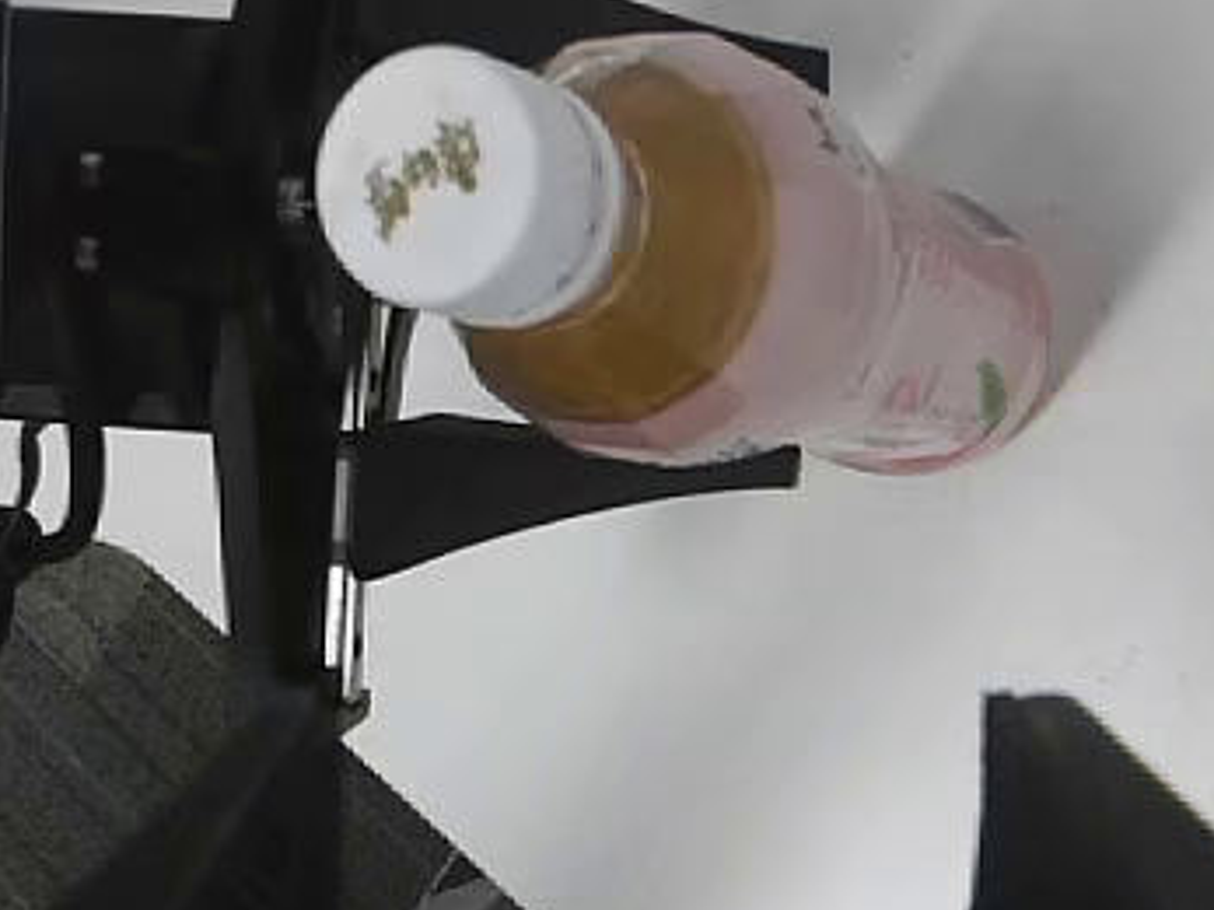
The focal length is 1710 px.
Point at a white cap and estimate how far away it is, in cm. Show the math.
Pixel: (470, 180)
Endpoints: (319, 149), (618, 224)
Size in pixels = sqrt((618 - 319)**2 + (224 - 149)**2) = 308 px
Real size ~ 3.9 cm
Distance = focal length * real size / size in pixels = 1710 * 3.9 / 308 = 21.7 cm
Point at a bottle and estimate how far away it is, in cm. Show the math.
Pixel: (680, 267)
Endpoints: (674, 463), (689, 37)
Size in pixels = sqrt((689 - 674)**2 + (463 - 37)**2) = 426 px
Real size ~ 6.4 cm
Distance = focal length * real size / size in pixels = 1710 * 6.4 / 426 = 25.7 cm
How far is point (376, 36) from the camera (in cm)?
28.2
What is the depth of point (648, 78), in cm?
24.8
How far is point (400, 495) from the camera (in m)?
0.288
